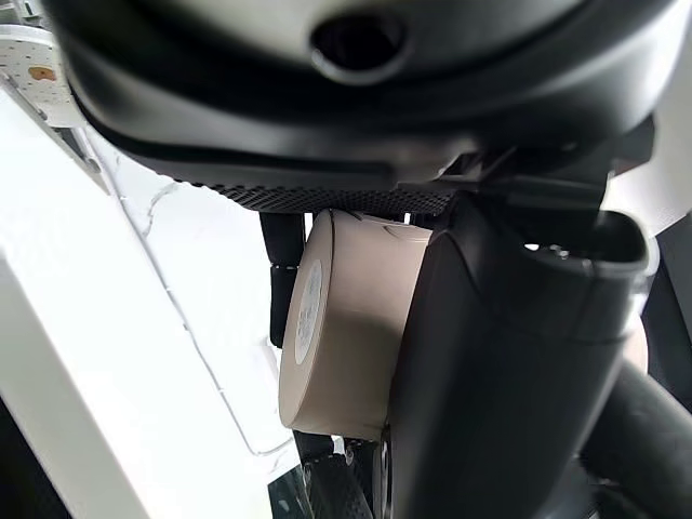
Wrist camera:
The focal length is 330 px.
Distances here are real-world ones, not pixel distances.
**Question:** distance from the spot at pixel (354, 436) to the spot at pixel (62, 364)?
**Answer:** 24.7 centimetres

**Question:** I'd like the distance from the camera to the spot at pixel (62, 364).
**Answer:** Its depth is about 22.6 centimetres.

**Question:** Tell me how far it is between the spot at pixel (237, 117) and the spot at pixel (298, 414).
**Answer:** Best guess: 7.0 centimetres.

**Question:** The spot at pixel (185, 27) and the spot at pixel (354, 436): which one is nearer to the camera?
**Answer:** Looks like the spot at pixel (185, 27).

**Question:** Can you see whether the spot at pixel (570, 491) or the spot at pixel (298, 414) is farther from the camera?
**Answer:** I think the spot at pixel (298, 414).

